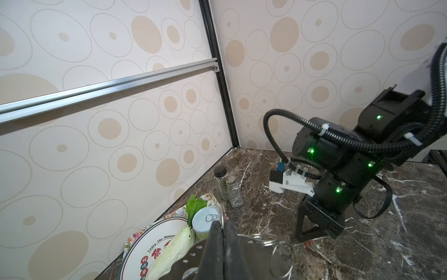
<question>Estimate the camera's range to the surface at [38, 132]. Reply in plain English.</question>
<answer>Along the camera's viewing axis, the surface at [38, 132] is 35.4 cm out.</answer>
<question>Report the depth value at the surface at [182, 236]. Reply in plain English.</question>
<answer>The surface at [182, 236] is at a depth of 39.2 cm.</answer>
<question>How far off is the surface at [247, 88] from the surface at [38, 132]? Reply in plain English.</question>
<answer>distance from the surface at [38, 132] to the surface at [247, 88] is roughly 71.6 cm</answer>
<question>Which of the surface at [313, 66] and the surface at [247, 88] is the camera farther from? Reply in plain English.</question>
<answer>Measured from the camera, the farther of the surface at [313, 66] and the surface at [247, 88] is the surface at [247, 88].</answer>
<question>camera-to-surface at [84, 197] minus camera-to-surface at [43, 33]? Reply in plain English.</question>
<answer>From the viewpoint, the surface at [84, 197] is farther than the surface at [43, 33] by approximately 7.2 cm.</answer>
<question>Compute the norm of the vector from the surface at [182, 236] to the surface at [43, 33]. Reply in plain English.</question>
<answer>A straight line from the surface at [182, 236] to the surface at [43, 33] would be 54.4 cm long.</answer>
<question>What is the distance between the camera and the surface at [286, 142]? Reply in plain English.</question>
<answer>The surface at [286, 142] lies at roughly 75.6 cm from the camera.</answer>
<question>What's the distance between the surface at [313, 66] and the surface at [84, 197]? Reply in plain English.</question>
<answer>A straight line from the surface at [313, 66] to the surface at [84, 197] would be 83.0 cm long.</answer>
